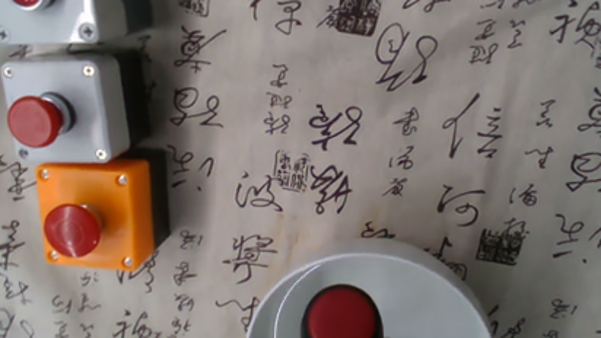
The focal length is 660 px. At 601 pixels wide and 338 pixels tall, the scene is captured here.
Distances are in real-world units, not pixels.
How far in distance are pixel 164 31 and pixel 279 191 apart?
15.0 centimetres

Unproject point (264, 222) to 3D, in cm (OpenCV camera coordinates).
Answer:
(-2.9, 4.3, 53.7)

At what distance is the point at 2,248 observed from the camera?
0.589m

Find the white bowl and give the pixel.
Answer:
[450, 302]

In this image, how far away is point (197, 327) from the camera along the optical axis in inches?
22.81

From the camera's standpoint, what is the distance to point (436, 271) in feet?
1.437

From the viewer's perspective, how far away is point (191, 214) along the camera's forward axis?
0.548 m

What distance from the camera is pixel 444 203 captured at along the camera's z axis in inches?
19.67

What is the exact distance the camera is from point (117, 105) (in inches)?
19.05

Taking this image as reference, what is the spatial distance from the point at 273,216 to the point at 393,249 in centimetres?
11.8

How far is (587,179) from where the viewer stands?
0.472m

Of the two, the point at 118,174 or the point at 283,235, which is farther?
the point at 283,235

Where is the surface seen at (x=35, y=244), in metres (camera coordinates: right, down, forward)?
(-0.223, 0.064, 0.580)

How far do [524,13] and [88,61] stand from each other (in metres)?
0.299

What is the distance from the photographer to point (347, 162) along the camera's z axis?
1.660ft

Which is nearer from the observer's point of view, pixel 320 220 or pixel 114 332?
pixel 320 220

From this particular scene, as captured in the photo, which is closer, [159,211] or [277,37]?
[277,37]

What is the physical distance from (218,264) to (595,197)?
0.304 m
